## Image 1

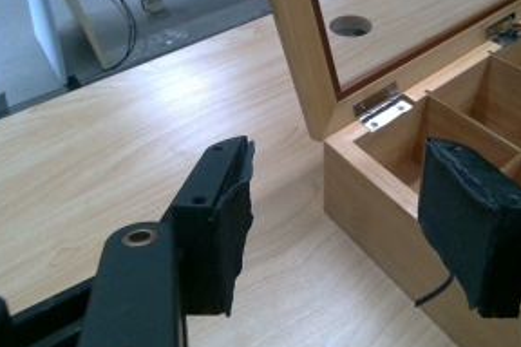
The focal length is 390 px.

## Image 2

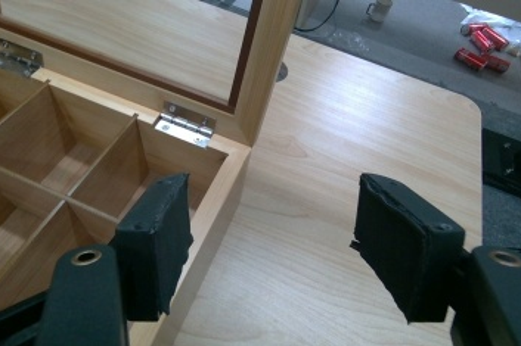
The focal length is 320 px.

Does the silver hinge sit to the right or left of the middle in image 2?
left
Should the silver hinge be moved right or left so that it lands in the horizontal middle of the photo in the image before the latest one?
left
